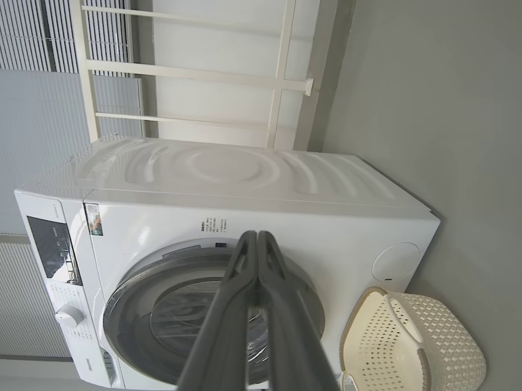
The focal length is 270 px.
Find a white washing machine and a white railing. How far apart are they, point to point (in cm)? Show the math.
White washing machine: pixel (139, 213), depth ≈ 45.2 cm
White railing: pixel (277, 83), depth ≈ 105.4 cm
Offset across the image ≈ 56.1 cm
Depth offset = 105.4 - 45.2 = 60.2 cm
Distance = sqrt(offset across the image^2 + depth offset^2) = sqrt(56.1^2 + 60.2^2) = 82.3 cm
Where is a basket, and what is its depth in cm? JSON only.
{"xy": [432, 357], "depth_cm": 38.3}
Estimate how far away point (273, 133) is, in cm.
111.9
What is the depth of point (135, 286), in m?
0.473
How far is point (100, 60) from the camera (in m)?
1.090
